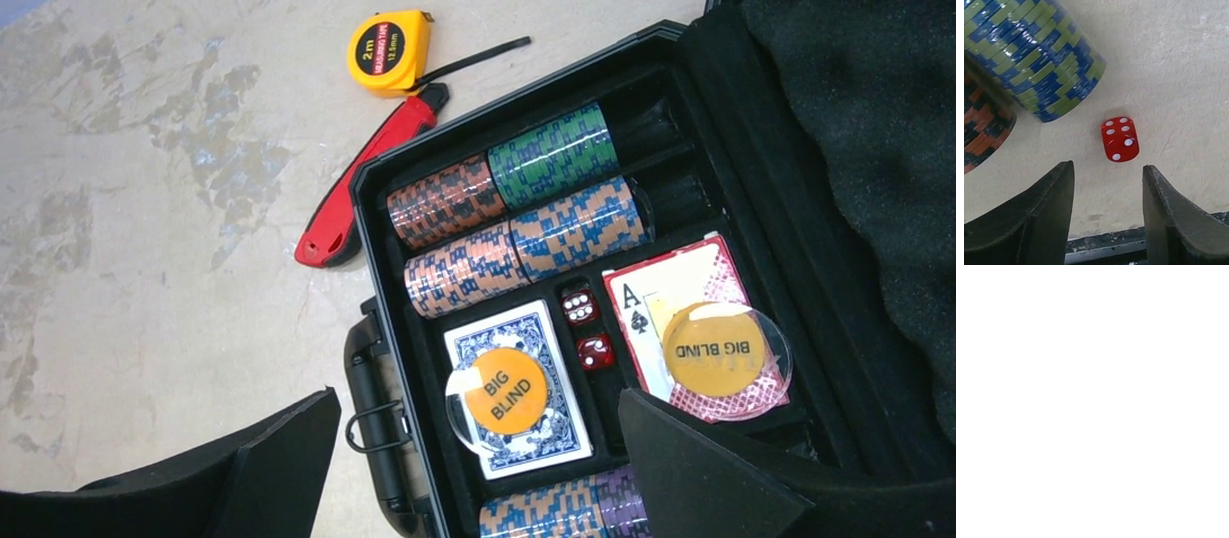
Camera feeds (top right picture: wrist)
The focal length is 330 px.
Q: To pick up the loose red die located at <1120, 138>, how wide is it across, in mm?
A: Something like 18 millimetres.
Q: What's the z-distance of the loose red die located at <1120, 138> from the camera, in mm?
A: It's about 165 millimetres away.
